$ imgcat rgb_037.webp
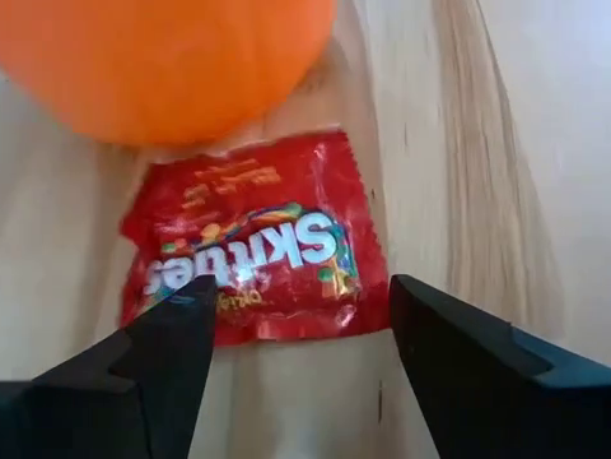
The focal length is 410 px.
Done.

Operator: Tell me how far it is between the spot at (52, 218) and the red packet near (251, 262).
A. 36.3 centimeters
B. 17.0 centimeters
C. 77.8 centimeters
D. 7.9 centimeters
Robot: D.
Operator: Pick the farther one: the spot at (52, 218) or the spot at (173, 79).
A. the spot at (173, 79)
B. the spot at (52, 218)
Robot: B.
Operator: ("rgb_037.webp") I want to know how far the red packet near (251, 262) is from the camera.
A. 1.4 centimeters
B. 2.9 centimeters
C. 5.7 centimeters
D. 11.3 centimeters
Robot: D.
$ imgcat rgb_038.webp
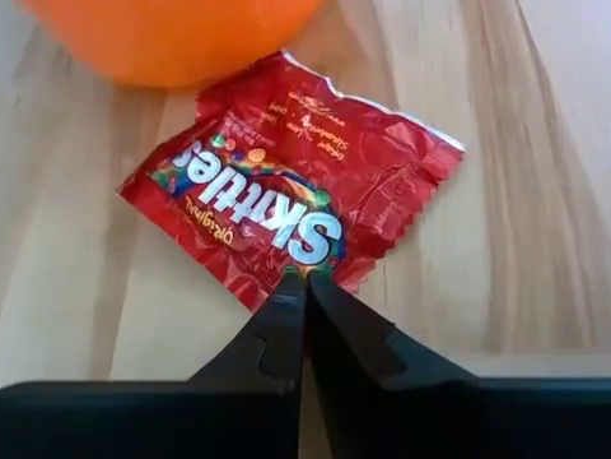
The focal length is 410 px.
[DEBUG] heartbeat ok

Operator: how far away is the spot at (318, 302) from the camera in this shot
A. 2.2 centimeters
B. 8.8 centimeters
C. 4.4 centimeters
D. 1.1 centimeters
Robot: B.
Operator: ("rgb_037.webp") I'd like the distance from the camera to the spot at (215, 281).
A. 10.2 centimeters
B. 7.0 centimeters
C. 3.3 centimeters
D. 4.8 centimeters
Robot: A.
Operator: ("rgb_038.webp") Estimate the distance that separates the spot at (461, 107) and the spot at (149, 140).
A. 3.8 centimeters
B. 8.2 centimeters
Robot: B.
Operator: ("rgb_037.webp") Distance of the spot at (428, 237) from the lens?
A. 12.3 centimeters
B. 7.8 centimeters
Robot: A.
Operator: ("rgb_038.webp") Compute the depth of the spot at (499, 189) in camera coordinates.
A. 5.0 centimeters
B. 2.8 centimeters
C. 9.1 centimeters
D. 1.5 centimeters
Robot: C.
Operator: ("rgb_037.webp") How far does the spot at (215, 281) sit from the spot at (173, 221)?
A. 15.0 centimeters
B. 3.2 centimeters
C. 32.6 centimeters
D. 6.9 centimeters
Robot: B.
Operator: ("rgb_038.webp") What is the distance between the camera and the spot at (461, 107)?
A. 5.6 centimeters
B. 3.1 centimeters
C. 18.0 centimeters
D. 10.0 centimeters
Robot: D.
